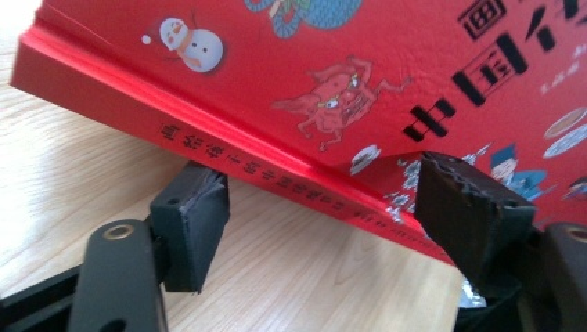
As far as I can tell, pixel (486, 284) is 7.6cm from the camera.
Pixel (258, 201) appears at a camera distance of 20.8cm.
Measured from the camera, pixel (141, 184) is 16.3cm away.
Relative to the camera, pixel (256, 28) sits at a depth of 8.5cm.
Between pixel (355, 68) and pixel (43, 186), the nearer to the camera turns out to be pixel (355, 68).
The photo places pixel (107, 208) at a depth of 14.7cm.
